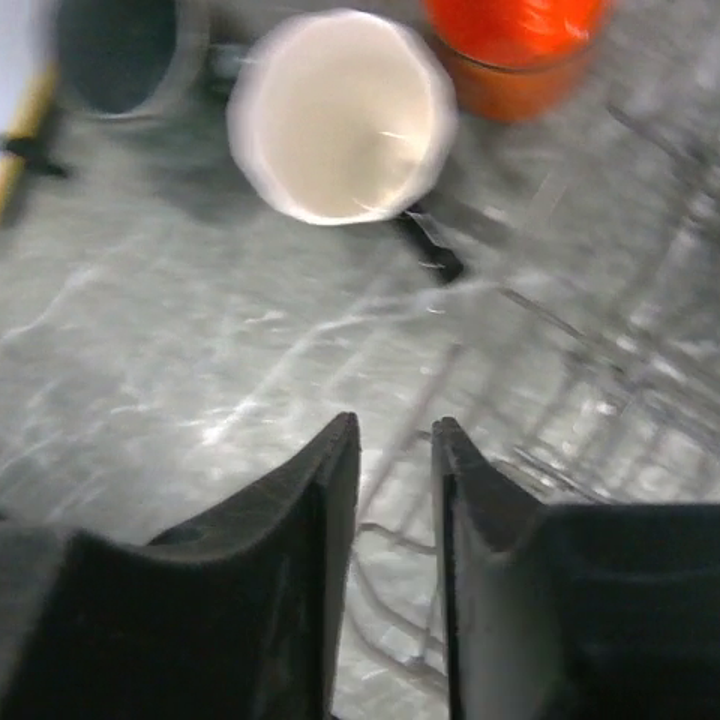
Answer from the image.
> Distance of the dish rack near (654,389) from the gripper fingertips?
22.6 centimetres
